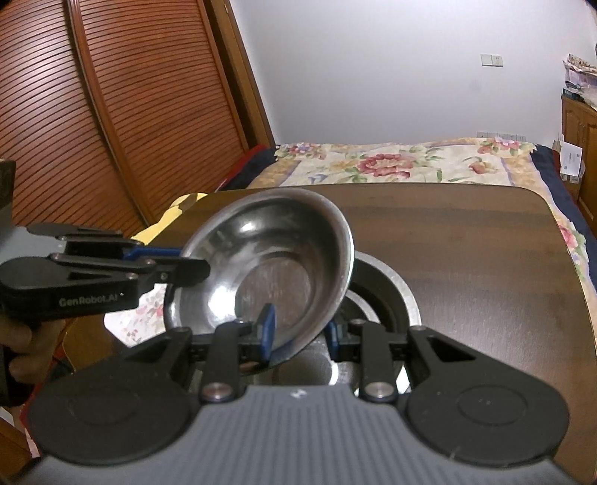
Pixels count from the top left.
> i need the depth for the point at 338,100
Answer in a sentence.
The point at 338,100 sits about 1.942 m away.
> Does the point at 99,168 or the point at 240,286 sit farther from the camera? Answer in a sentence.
The point at 99,168, it's more distant.
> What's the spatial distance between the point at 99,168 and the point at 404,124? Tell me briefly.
Somewhere around 1.951 m.
